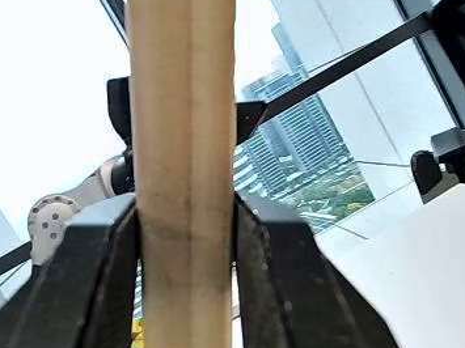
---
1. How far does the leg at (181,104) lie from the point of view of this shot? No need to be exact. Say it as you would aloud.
eighty-four millimetres
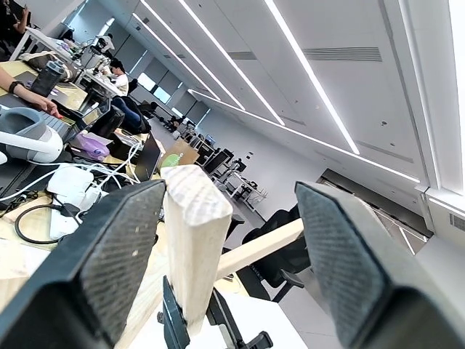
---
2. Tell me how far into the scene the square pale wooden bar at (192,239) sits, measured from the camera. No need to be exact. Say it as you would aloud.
one hundred ten millimetres
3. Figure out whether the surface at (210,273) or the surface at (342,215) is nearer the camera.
the surface at (342,215)
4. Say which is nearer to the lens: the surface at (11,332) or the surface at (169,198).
the surface at (11,332)
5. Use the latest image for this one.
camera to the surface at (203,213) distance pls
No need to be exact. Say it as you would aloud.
one hundred six millimetres
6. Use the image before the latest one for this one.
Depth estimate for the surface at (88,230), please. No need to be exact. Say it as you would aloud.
seventy-seven millimetres
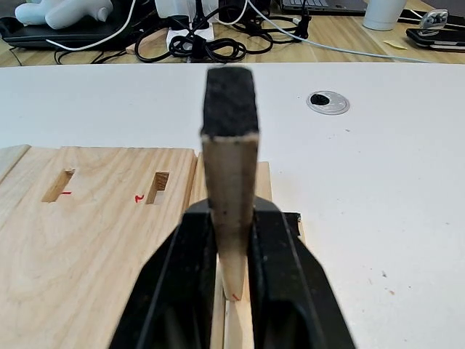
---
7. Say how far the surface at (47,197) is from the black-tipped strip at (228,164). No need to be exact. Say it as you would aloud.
two hundred eight millimetres
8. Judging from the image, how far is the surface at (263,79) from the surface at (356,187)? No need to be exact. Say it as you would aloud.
two hundred thirty-five millimetres
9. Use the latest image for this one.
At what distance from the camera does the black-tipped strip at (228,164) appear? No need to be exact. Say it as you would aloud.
fifty-five millimetres
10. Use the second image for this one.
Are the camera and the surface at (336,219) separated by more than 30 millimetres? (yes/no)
yes
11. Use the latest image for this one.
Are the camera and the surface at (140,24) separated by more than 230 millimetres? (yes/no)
yes
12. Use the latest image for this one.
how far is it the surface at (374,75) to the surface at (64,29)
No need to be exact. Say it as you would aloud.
six hundred eight millimetres
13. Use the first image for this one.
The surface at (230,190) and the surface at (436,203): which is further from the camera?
the surface at (436,203)
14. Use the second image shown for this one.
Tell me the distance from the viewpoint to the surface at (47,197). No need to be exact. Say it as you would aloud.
five hundred fifty-eight millimetres
